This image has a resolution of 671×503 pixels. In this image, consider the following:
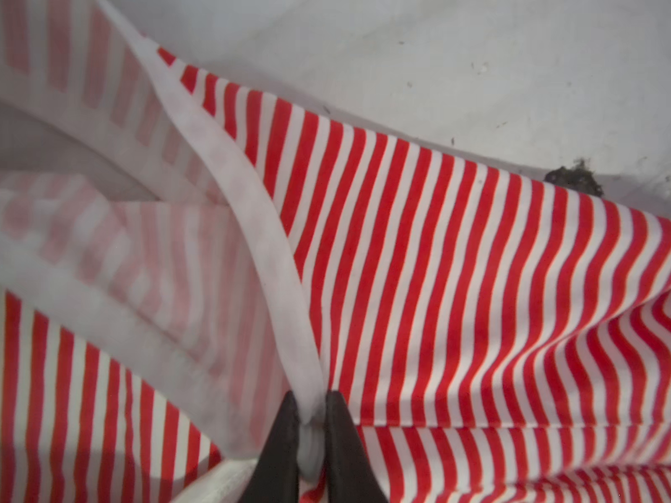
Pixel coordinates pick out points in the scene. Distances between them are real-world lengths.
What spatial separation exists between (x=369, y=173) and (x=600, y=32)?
0.342 feet

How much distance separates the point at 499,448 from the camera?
0.385 feet

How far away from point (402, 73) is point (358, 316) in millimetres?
85

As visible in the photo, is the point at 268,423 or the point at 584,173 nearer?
the point at 268,423

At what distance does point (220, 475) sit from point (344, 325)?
0.229ft

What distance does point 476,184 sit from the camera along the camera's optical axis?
0.108m

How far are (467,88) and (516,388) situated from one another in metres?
0.113

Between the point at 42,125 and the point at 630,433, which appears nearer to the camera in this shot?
the point at 42,125

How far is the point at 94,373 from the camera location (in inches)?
3.82

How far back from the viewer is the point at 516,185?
10.9 centimetres

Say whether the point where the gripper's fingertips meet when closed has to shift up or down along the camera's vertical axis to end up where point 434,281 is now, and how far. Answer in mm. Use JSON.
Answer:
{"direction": "up", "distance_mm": 39}

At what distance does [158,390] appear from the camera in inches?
3.60

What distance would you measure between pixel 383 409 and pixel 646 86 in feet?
0.526

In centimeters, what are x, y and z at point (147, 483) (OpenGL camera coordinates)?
(-7.2, -8.3, -10.4)

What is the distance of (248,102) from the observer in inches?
3.51

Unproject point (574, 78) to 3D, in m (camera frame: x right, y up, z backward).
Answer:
(0.092, 0.063, -0.116)

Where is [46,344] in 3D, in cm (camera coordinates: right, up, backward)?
(-10.2, -3.1, -9.3)

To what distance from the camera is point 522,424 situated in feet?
0.393

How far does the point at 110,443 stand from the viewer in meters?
0.102

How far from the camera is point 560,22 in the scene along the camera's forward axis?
0.111 m

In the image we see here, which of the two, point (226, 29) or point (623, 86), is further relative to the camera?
point (623, 86)

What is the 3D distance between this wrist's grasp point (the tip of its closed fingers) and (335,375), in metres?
0.015

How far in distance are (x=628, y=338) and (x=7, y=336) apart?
23.2 centimetres

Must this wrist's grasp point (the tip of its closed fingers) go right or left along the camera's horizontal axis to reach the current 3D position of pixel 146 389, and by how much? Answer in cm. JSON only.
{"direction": "left", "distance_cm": 6.0}

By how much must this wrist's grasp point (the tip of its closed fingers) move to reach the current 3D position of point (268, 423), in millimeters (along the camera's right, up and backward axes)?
(-17, -8, -7)
